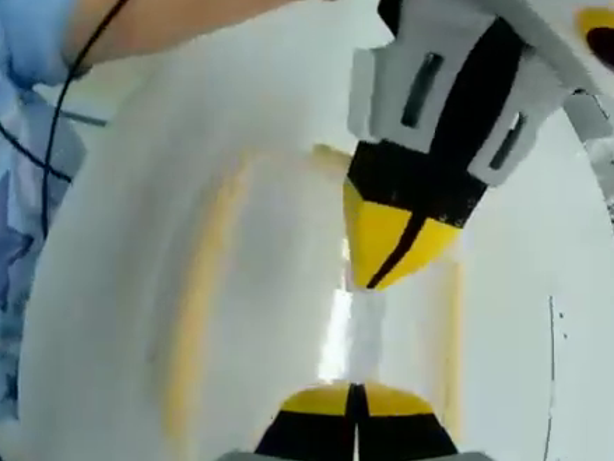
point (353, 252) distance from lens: 4.5 inches
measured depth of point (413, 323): 8.8 inches
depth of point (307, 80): 11.9 inches
